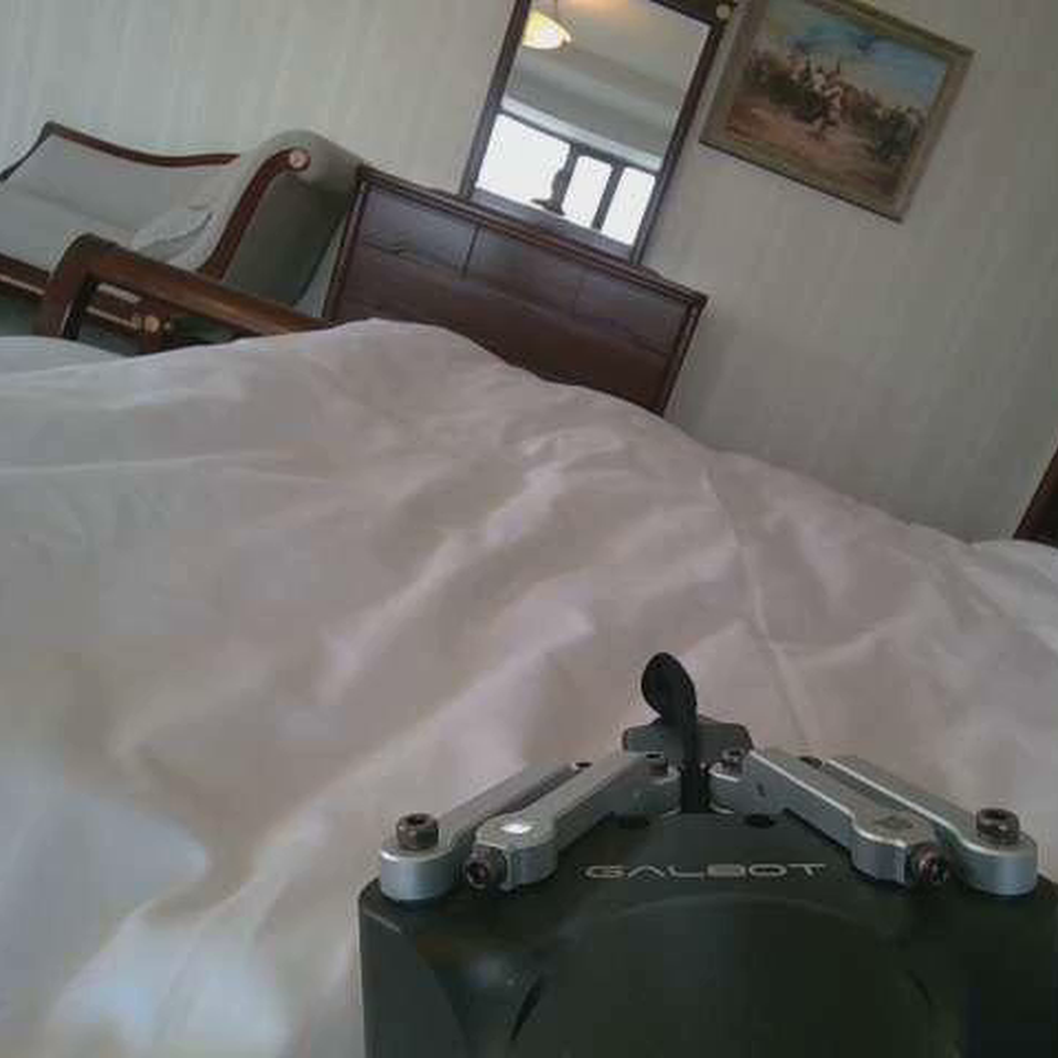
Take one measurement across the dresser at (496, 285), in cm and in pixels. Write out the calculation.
Physical size ~ 112.6 cm
Edges: (345, 242), (688, 340)
Apparent size = sqrt((688 - 345)**2 + (340 - 242)**2) = 357 px
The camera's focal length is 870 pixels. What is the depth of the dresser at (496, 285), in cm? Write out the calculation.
Depth = focal length * physical size / apparent size = 870 * 112.6 / 357 = 274.4 cm
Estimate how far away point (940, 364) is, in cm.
336.3
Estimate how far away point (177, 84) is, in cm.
301.5
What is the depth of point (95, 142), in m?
2.99
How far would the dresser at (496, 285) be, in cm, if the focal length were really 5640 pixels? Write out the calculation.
Depth = focal length * physical size / apparent size = 5640 * 112.6 / 357 = 1778.9 cm
